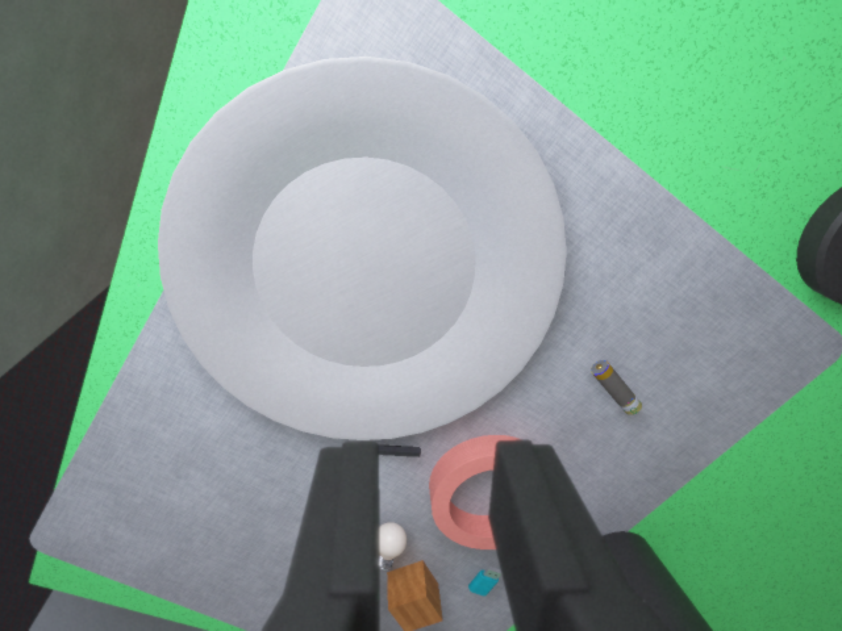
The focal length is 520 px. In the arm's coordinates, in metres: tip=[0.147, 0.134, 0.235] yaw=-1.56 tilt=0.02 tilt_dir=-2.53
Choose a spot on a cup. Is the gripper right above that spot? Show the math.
Cup: at (654, 583)
Where the gripper would land: (393, 194)
Error right in the picture ≈ 0.210 m
Error up in the picture ≈ -0.303 m
Picture right, in the arm's axes = (cos(yaw), sin(yaw)) = (cos(-1.56), sin(-1.56)) = (0.011, -1.000)
Picture up, in the arm's axes = (-sin(yaw), cos(yaw)) = (1.000, 0.011)
Move = error right × picture right + error up × picture up = 0.210 × (0.011, -1.000) + (-0.303) × (1.000, 0.011) = (-0.301, -0.213) m
Target = tip + move = (0.147, 0.134) + (-0.301, -0.213) = (-0.154, -0.079) m
Length of the move = √((-0.301)² + (-0.213)²) = 0.369 m
Lined up (within 0.02 m)? 0.369 ≥ 0.02, so no
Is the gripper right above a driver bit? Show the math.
Driver bit: at (399, 451)
Where the gripper would land: (393, 194)
Error right in the picture ≈ 0.006 m
Error up in the picture ≈ -0.206 m
Picture right, in the arm's axes = (cos(yaw), sin(yaw)) = (cos(-1.56), sin(-1.56)) = (0.011, -1.000)
Picture up, in the arm's axes = (-sin(yaw), cos(yaw)) = (1.000, 0.011)
Move = error right × picture right + error up × picture up = 0.006 × (0.011, -1.000) + (-0.206) × (1.000, 0.011) = (-0.206, -0.008) m
Target = tip + move = (0.147, 0.134) + (-0.206, -0.008) = (-0.059, 0.126) m
Length of the move = √((-0.206)² + (-0.008)²) = 0.206 m
Lined up (within 0.02 m)? 0.206 ≥ 0.02, so no
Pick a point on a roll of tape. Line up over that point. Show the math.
Roll of tape: at (449, 477)
Where the gripper would land: (393, 194)
Error right in the picture ≈ 0.045 m
Error up in the picture ≈ -0.218 m
Picture right, in the arm's axes = (cos(yaw), sin(yaw)) = (cos(-1.56), sin(-1.56)) = (0.011, -1.000)
Picture up, in the arm's axes = (-sin(yaw), cos(yaw)) = (1.000, 0.011)
Move = error right × picture right + error up × picture up = 0.045 × (0.011, -1.000) + (-0.218) × (1.000, 0.011) = (-0.218, -0.047) m
Target = tip + move = (0.147, 0.134) + (-0.218, -0.047) = (-0.071, 0.087) m
Length of the move = √((-0.218)² + (-0.047)²) = 0.223 m
Lined up to begin with (within 0.02 m)? 0.223 ≥ 0.02, so no
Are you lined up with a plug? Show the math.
Plug: at (484, 581)
Where the gripper would land: (393, 194)
Error right in the picture ≈ 0.086 m
Error up in the picture ≈ -0.362 m
Picture right, in the arm's axes = (cos(yaw), sin(yaw)) = (cos(-1.56), sin(-1.56)) = (0.011, -1.000)
Picture up, in the arm's axes = (-sin(yaw), cos(yaw)) = (1.000, 0.011)
Move = error right × picture right + error up × picture up = 0.086 × (0.011, -1.000) + (-0.362) × (1.000, 0.011) = (-0.361, -0.090) m
Target = tip + move = (0.147, 0.134) + (-0.361, -0.090) = (-0.214, 0.044) m
Length of the move = √((-0.361)² + (-0.090)²) = 0.372 m
Lined up (within 0.02 m)? 0.372 ≥ 0.02, so no
